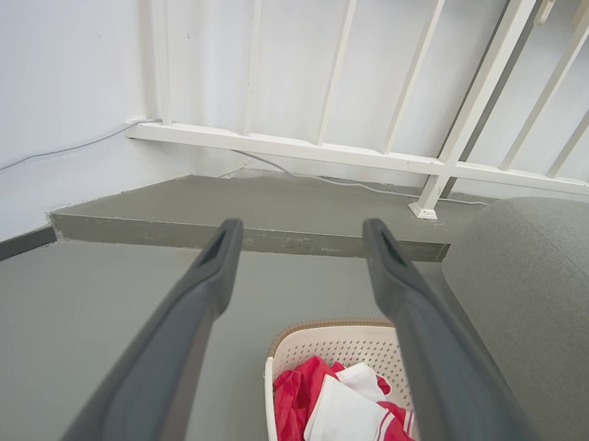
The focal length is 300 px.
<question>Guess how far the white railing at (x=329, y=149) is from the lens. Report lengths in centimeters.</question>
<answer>79.4</answer>
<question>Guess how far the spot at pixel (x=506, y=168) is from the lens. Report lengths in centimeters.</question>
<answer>90.5</answer>
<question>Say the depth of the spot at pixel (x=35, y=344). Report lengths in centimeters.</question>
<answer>50.9</answer>
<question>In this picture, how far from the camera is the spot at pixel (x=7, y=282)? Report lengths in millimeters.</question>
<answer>591</answer>
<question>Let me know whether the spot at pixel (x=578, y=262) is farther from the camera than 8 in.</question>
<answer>Yes.</answer>
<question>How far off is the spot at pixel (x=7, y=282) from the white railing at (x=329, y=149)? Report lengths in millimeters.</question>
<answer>783</answer>
